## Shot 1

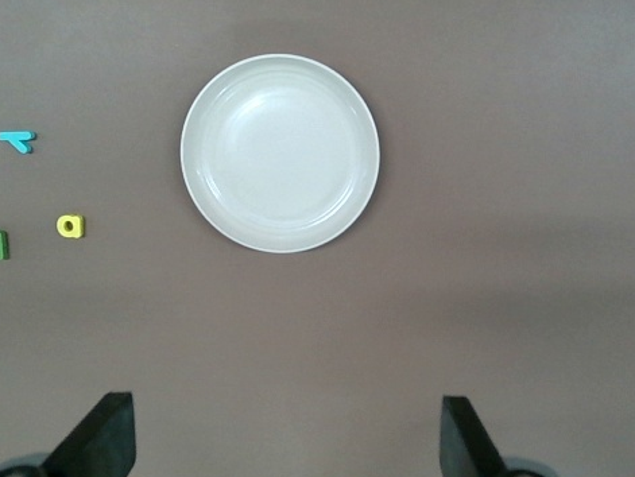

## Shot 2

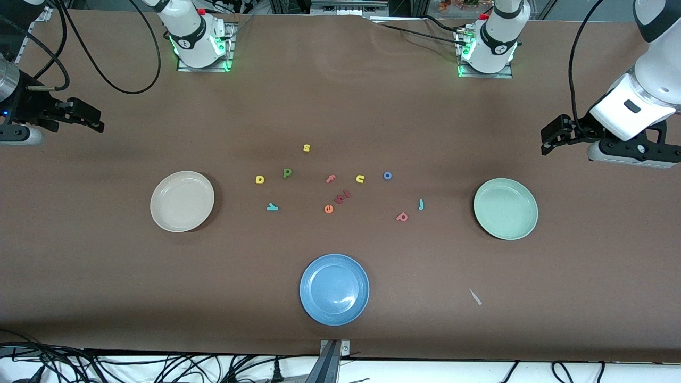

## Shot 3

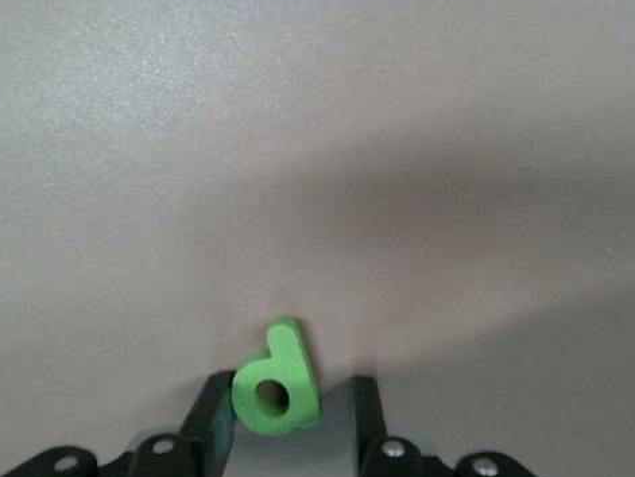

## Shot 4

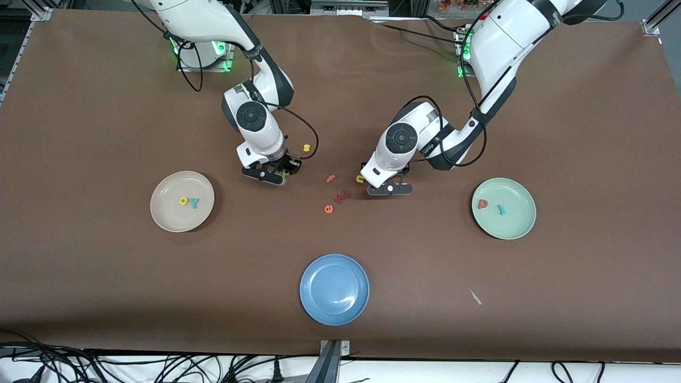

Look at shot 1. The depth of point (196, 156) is 21 in.
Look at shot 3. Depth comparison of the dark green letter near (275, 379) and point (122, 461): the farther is the dark green letter near (275, 379).
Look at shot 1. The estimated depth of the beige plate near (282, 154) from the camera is 21 in.
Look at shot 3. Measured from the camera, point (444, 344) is 6 in away.
